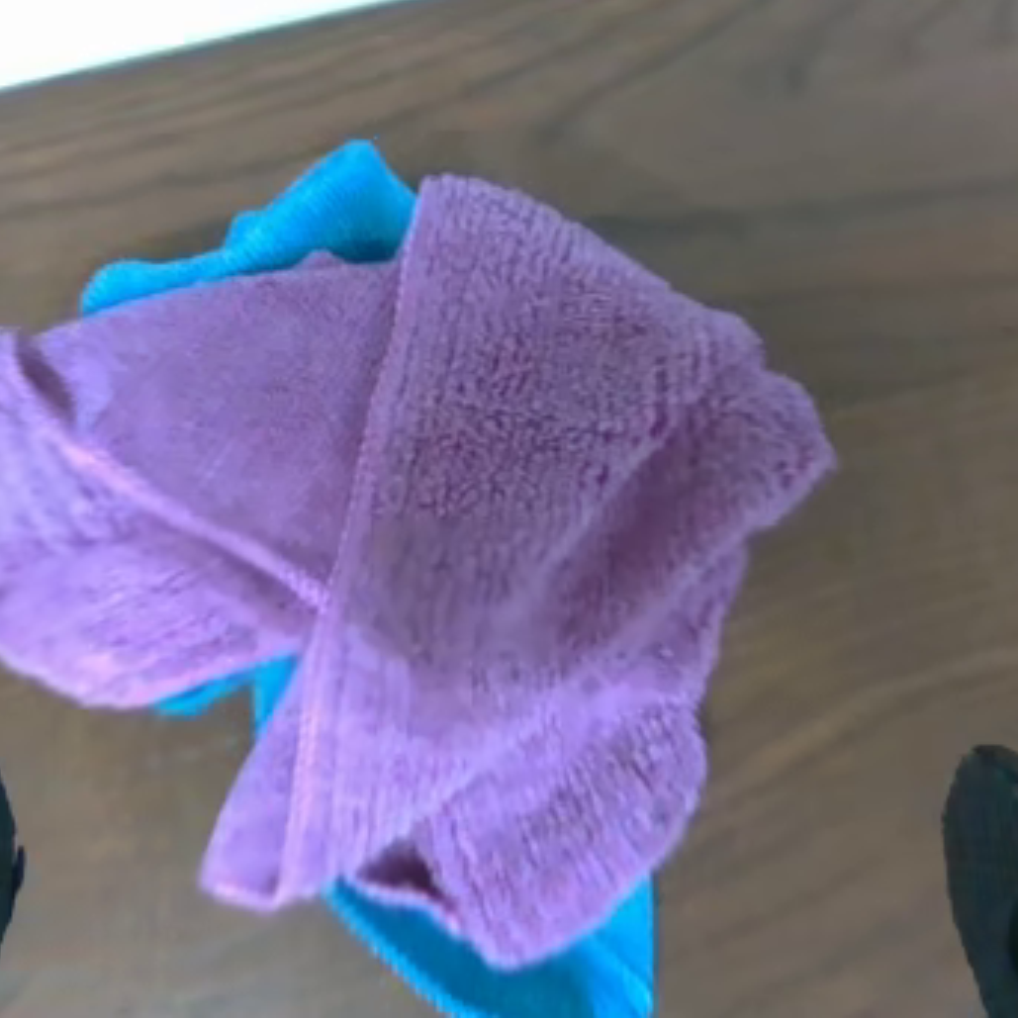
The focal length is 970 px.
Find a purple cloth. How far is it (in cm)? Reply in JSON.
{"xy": [408, 544], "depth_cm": 17.5}
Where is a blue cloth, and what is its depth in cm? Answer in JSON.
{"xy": [310, 218], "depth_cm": 21.2}
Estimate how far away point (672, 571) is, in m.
0.177
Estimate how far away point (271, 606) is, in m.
0.192
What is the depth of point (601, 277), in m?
0.185
